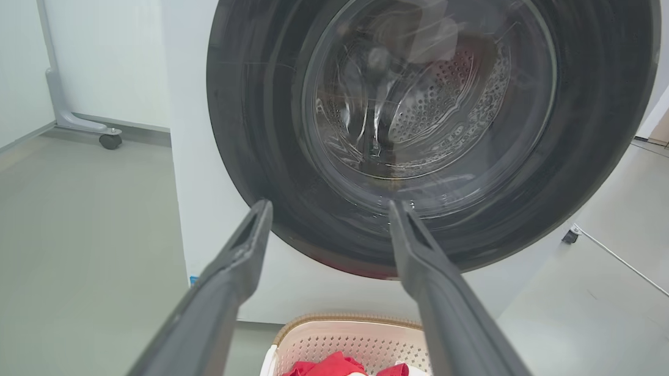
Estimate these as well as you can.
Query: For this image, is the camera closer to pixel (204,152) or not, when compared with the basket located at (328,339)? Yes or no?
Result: Yes.
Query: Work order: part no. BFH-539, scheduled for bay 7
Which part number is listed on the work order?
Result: The part number listed is BFH-539.
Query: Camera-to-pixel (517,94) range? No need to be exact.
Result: Approx. 37cm.
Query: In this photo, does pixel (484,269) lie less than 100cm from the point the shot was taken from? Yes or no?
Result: Yes.
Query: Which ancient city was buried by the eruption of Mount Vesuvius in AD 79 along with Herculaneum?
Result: Pompeii was buried by that eruption along with Herculaneum.
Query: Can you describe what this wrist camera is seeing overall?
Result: A white front-loading machine with a big round dark-rimmed door stands on a pale, smooth floor, and its metal drum shows through the glass. Below it is a light-colored basket with red and white items inside. Two grey gripper fingers reach in from the bottom of the view.
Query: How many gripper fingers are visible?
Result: Two
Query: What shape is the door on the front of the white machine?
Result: The door is round.
